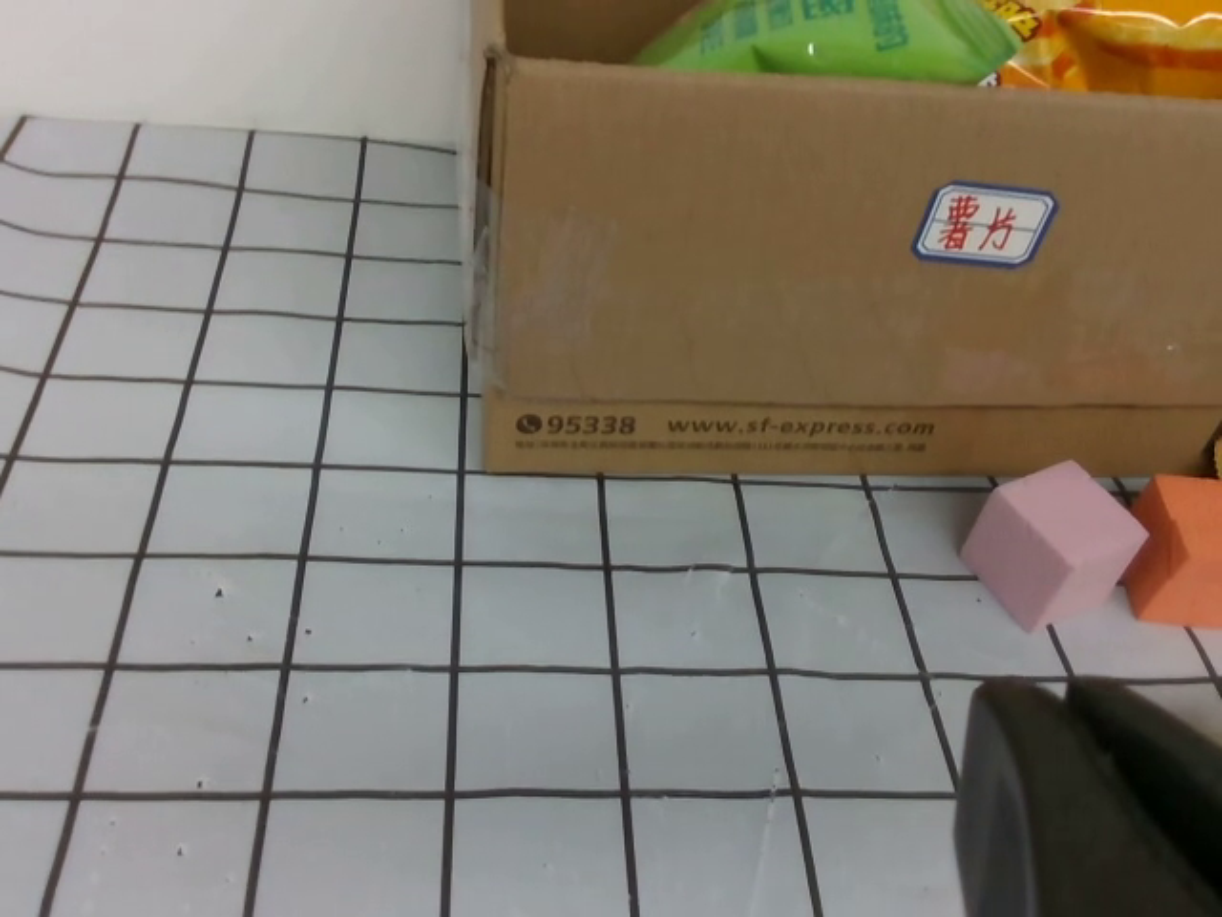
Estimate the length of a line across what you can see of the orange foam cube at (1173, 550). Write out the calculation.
True size ~ 4.9 cm
Endpoints: (1173, 476), (1173, 623)
Size in pixels = 623 - 476 = 147 px
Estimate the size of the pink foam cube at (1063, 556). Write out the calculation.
True size ~ 5.2 cm
Endpoints: (997, 490), (1105, 598)
Size in pixels = sqrt((1105 - 997)**2 + (598 - 490)**2) = 153 px
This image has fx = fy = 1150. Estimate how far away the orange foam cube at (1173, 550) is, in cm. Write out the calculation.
Distance = focal length * true size / size in pixels = 1150 * 4.9 / 147 = 38.3 cm
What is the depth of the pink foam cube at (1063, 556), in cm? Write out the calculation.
Distance = focal length * true size / size in pixels = 1150 * 5.2 / 153 = 39.1 cm
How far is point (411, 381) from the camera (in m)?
0.435
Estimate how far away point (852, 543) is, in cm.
39.9
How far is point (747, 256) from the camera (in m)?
0.337
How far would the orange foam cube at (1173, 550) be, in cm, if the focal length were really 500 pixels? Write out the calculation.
Distance = focal length * true size / size in pixels = 500 * 4.9 / 147 = 16.7 cm
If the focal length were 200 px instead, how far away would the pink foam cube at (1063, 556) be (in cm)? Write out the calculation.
Distance = focal length * true size / size in pixels = 200 * 5.2 / 153 = 6.8 cm
